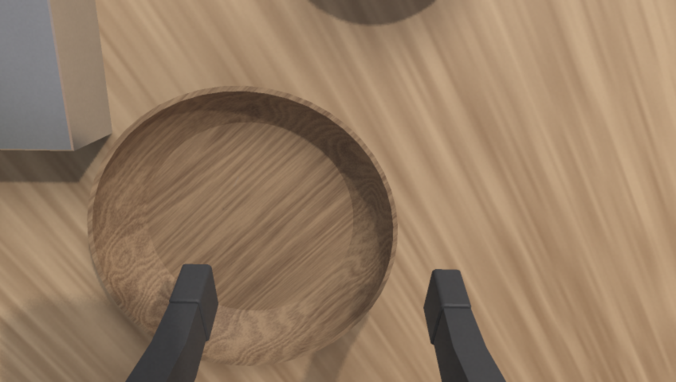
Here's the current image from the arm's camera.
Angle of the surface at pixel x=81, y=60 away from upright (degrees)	0°
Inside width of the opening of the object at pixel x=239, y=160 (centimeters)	11.2 cm
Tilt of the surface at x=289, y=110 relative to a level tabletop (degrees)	47°
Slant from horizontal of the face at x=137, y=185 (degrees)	38°
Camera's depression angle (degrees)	71°
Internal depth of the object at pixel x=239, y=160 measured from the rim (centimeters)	1.8 cm
